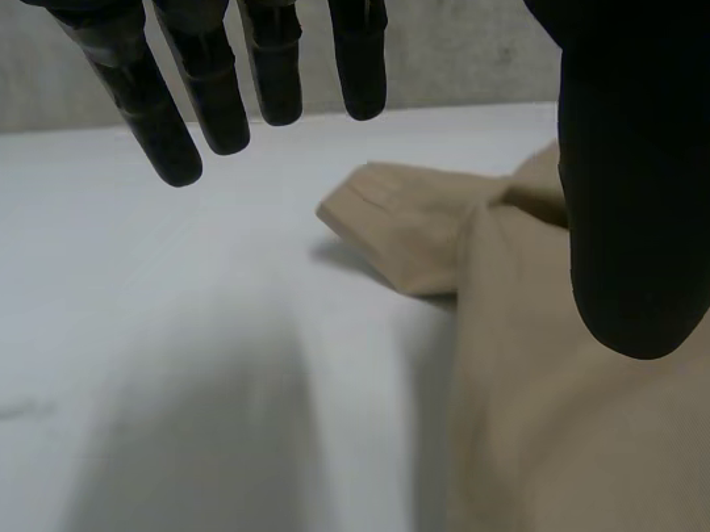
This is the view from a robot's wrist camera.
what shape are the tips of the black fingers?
rounded, blunt ends
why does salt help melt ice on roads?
Salt lowers the freezing point of water, so the ice melts at temperatures below 0 °C.
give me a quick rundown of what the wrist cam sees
Black robot fingers hang into the top of the frame over a smooth white surface. A piece of tan fabric lies on the right, with a sleeve-like flap sticking out to the left. Behind the surface there's a mottled grey background.
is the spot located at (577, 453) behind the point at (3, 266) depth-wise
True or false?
false
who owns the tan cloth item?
can't tell from the photo
